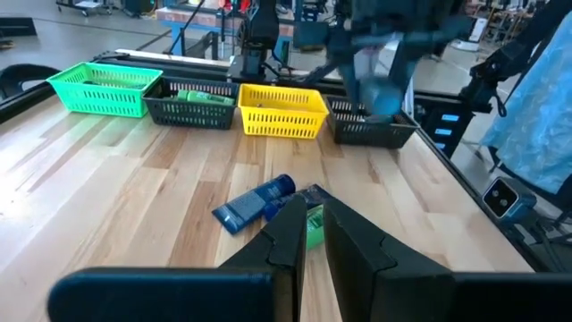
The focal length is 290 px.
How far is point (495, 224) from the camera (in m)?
0.39
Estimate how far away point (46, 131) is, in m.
0.44
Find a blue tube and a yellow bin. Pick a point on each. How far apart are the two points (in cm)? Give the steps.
Blue tube: at (239, 211), depth ≈ 33.8 cm
Yellow bin: at (284, 112), depth ≈ 48.3 cm
Gap across the image ≈ 15.0 cm
Depth gap = 48.3 - 33.8 = 14.5 cm
Distance = √(gap across the image² + depth gap²) = √(15.0² + 14.5²) = 20.9 cm
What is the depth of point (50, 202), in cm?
32.3
